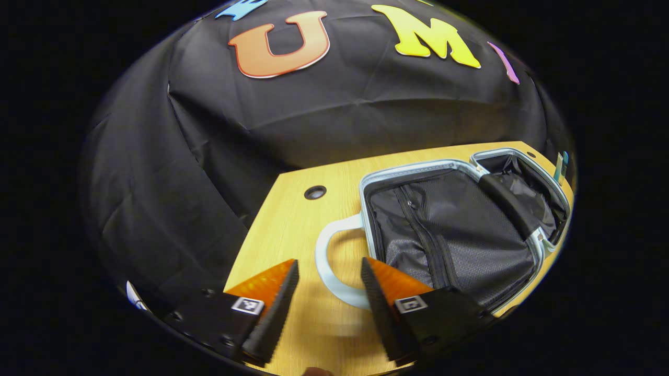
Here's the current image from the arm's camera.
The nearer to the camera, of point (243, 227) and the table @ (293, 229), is the table @ (293, 229).
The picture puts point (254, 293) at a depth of 7.3cm.
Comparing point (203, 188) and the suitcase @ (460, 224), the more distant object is point (203, 188).
